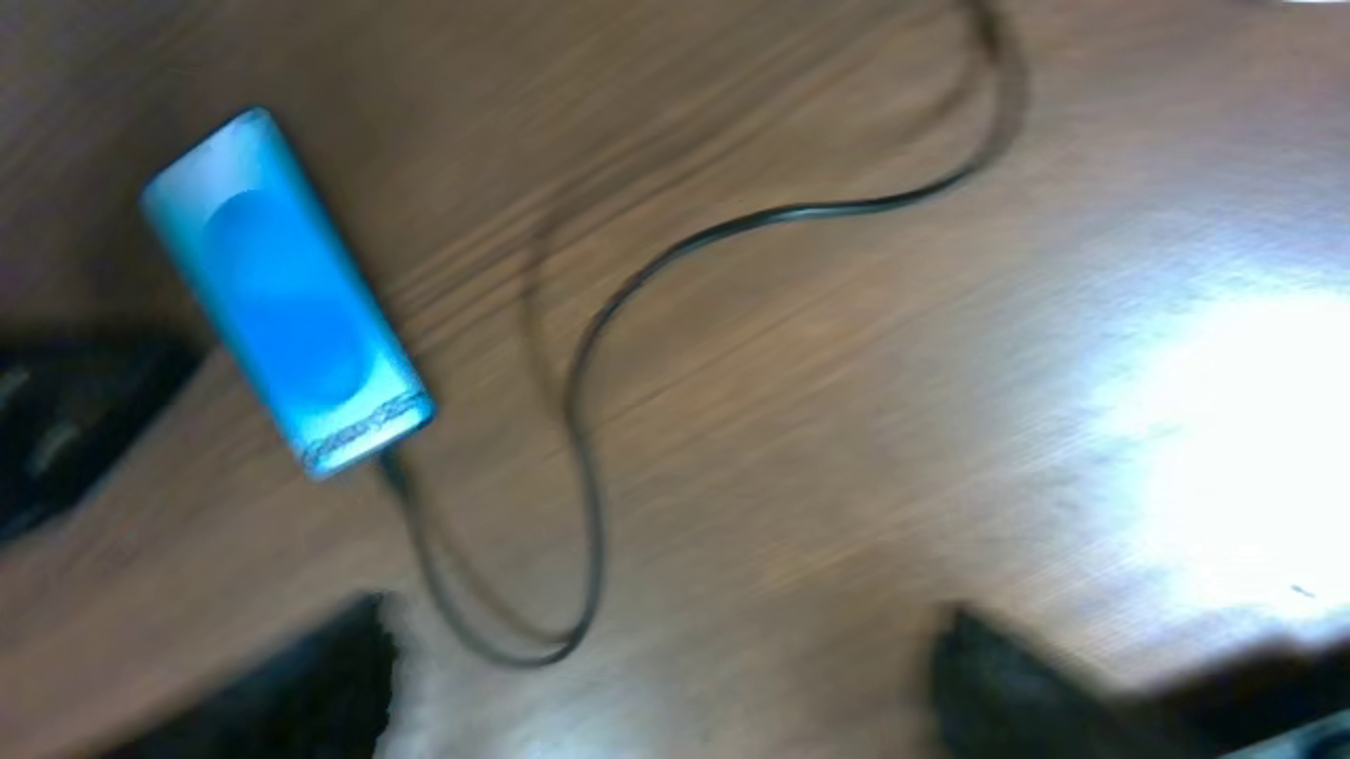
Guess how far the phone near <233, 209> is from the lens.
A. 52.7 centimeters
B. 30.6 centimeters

B.

